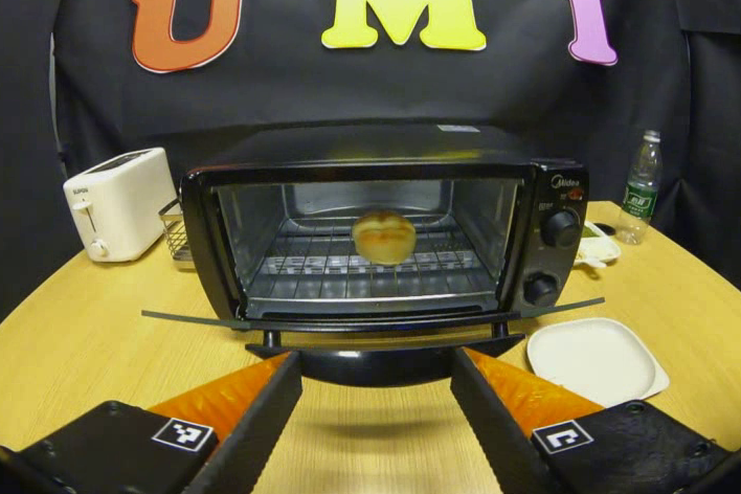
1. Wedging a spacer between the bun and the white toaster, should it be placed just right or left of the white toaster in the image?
right
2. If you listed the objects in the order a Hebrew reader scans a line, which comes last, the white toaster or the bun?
the white toaster
